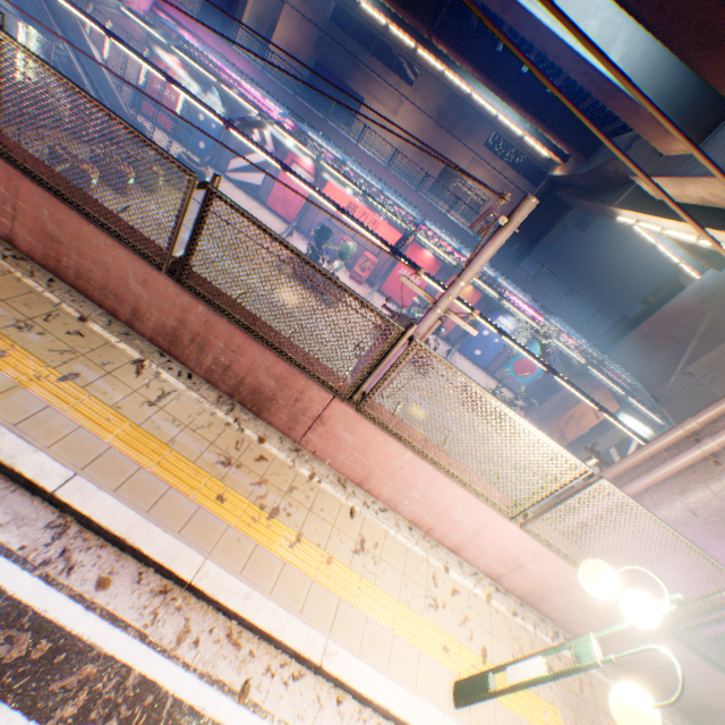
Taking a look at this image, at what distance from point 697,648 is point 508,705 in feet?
9.21

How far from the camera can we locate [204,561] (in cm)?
331

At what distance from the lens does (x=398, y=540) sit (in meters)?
4.69

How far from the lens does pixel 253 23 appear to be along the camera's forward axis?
3994 centimetres

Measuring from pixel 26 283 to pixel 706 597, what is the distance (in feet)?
29.0

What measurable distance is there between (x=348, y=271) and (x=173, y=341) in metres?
23.8

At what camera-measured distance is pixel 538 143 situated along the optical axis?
2503 cm

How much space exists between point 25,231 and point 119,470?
10.7 feet

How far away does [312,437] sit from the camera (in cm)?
471

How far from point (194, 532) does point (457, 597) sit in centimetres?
330

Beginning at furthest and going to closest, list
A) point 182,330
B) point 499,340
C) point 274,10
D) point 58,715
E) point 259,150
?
1. point 274,10
2. point 499,340
3. point 259,150
4. point 182,330
5. point 58,715

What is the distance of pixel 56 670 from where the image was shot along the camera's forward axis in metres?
2.53

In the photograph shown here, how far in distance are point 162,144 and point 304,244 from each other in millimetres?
11394

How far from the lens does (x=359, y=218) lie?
25375mm

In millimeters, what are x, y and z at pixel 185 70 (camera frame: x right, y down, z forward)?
(-11760, -19350, 24047)

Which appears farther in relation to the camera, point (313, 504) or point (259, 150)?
point (259, 150)

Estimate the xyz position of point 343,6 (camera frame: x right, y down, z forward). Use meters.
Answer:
(-1.90, -36.15, 36.78)

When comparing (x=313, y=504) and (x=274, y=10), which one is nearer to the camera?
(x=313, y=504)

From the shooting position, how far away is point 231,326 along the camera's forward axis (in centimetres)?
424

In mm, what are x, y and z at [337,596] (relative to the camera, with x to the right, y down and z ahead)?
(-264, 2422, 3754)

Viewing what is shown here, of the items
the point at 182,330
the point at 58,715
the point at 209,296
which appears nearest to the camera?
the point at 58,715

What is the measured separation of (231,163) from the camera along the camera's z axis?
26.0 m

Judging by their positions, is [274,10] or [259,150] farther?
[274,10]
